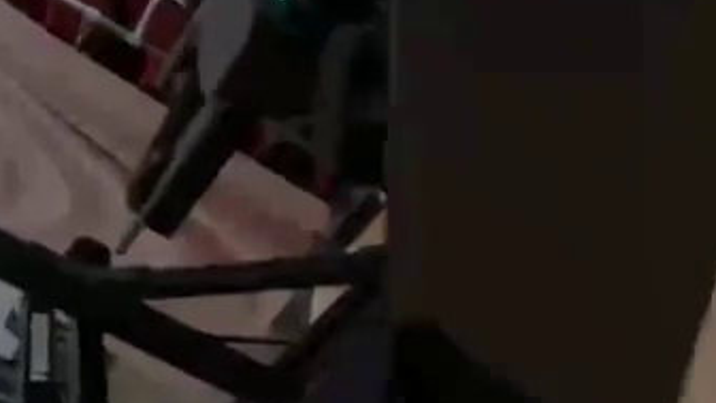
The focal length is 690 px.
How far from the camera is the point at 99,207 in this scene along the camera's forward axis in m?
1.98

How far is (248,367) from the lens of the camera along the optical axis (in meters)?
0.63

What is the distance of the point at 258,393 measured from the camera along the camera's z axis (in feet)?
2.07

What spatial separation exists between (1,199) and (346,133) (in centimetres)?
206.8

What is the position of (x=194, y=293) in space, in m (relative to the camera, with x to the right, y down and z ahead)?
(-0.140, 0.079, 0.580)

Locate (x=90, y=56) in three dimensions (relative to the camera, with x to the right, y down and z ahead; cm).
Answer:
(-73.0, -39.3, 185.9)

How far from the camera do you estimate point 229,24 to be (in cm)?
33.3

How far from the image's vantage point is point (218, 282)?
22.63 inches

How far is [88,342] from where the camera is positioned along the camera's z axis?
23.51 inches

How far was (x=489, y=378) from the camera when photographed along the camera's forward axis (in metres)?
0.08

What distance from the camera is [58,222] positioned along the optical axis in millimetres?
2025

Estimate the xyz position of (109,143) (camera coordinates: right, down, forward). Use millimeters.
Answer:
(-702, -161, 1919)

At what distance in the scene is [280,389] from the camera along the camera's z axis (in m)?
0.64
